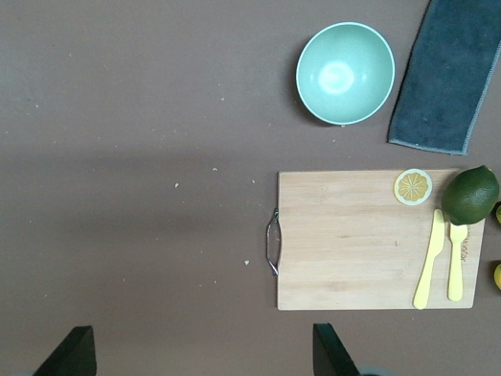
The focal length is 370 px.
Please check if the lemon slice's width goes beyond 7.6 centimeters. -> no
How much distance separates the camera from the grey cloth? Use centimetres. -> 52.2 centimeters, roughly.
